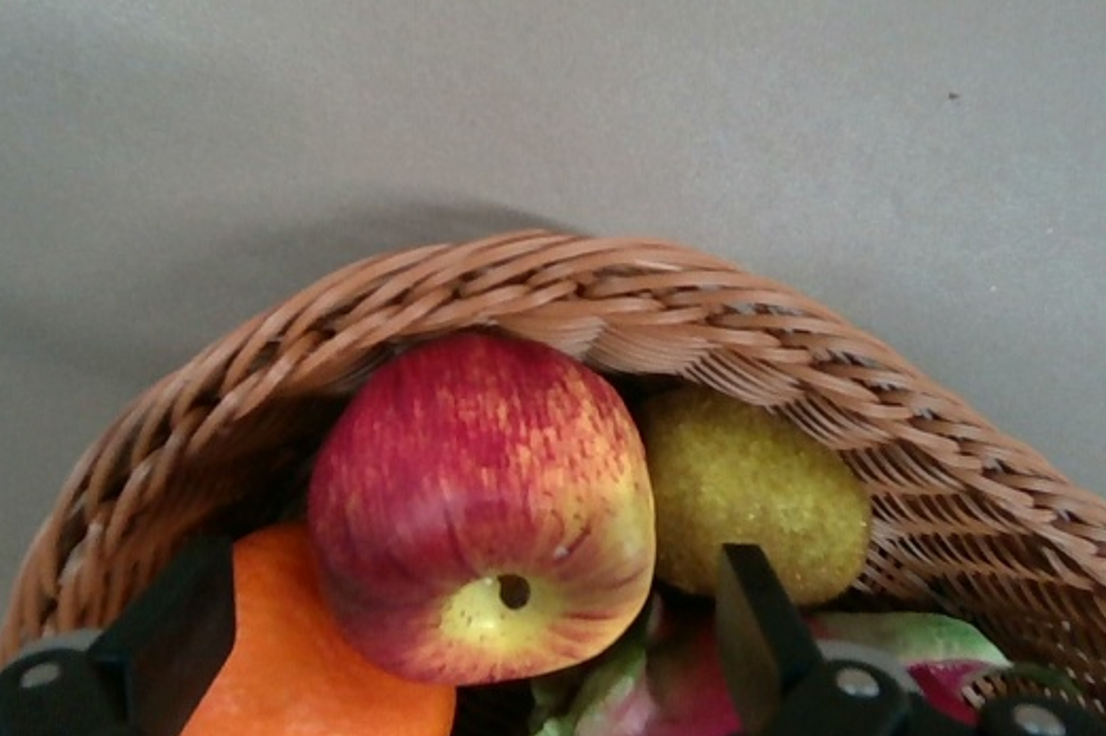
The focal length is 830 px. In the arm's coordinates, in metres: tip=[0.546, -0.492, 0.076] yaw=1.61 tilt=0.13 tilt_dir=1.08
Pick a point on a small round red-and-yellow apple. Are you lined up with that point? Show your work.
Small round red-and-yellow apple: at (482, 505)
Spot straight below the gripper: (477, 591)
Offset right in the image: about 0.001 m
Offset up in the image: about 0.025 m
Image right, in the arm's axes = (cos(yaw), sin(yaw)) = (cos(1.61), sin(1.61)) = (-0.039, 0.999)
Image up, in the arm's axes = (-sin(yaw), cos(yaw)) = (-0.999, -0.039)
Move = offset right * image right + offset up * image up = 0.001 * (-0.039, 0.999) + 0.025 * (-0.999, -0.039) = (-0.025, 0.000) m
Target = tip + move = (0.546, -0.492) + (-0.025, 0.000) = (0.521, -0.492) m
Distance to move = sqrt((-0.025)^2 + 0.000^2) = 0.025 m
Lined up (within 0.02 m)? 0.025 >= 0.02, so no
